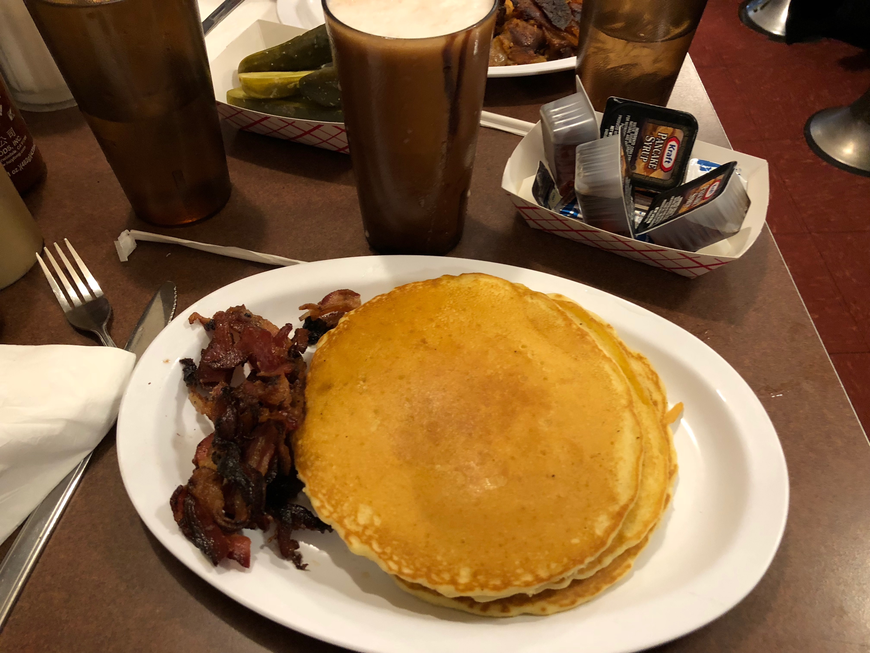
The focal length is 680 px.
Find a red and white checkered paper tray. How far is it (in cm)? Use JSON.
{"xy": [629, 246], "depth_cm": 38.1}
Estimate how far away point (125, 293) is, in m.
0.389
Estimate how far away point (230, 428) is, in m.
0.290
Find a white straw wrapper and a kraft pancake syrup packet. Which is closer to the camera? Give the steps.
White straw wrapper: at (231, 252), depth ≈ 40.2 cm
Kraft pancake syrup packet: at (697, 211), depth ≈ 35.7 cm
Depths: 35.7 < 40.2
Closer: kraft pancake syrup packet
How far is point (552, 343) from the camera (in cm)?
32.0
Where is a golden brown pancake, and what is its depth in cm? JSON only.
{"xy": [469, 436], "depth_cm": 29.2}
